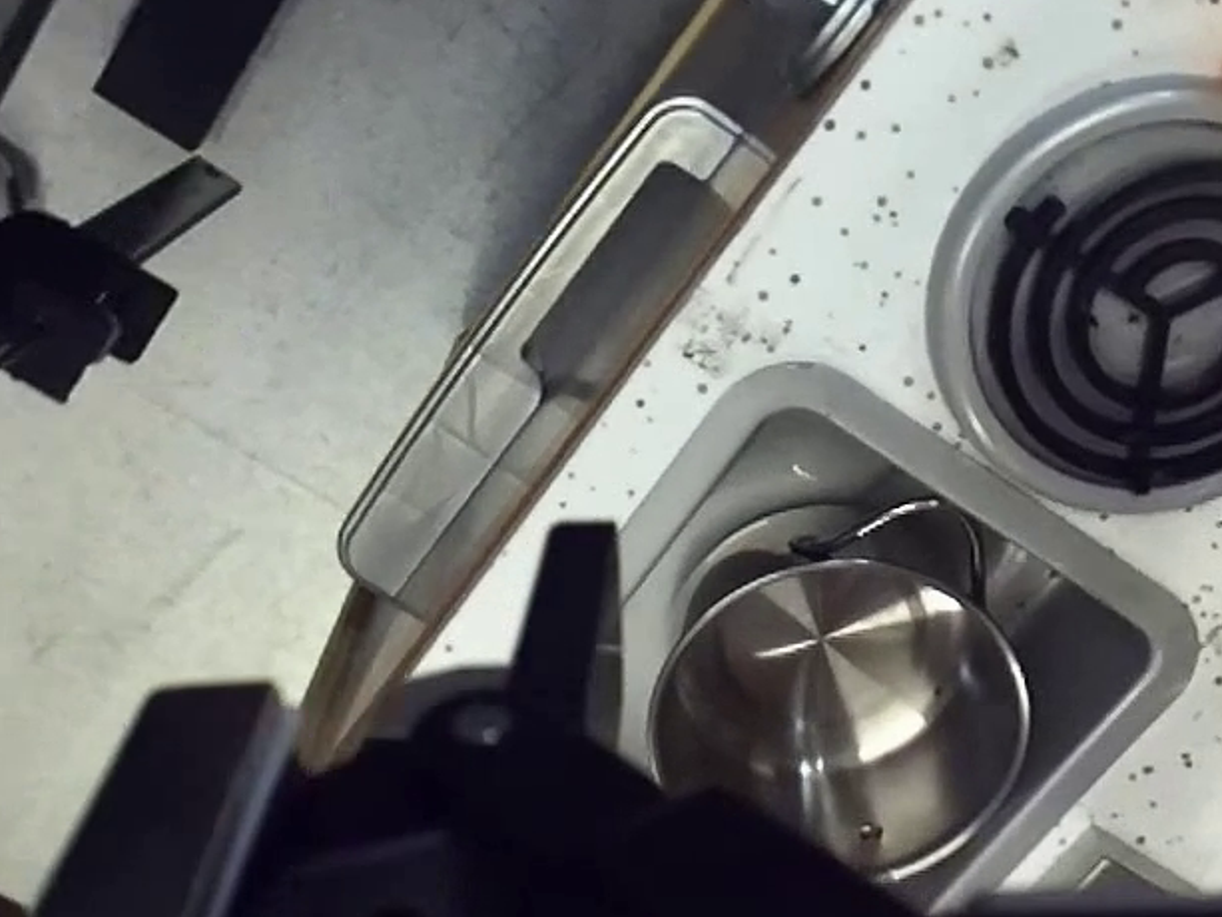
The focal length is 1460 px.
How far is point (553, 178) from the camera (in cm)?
102.3
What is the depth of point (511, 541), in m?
0.467
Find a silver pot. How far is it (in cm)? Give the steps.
Pixel: (844, 684)
Endpoints: (686, 634), (1016, 774)
Span in pixels = √((1016 - 686)² + (774 - 634)²) = 358 px
Real span ≈ 12.7 cm
Distance = focal length × real span / span in pixels = 1460 × 12.7 / 358 = 51.8 cm
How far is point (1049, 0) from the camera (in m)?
0.414
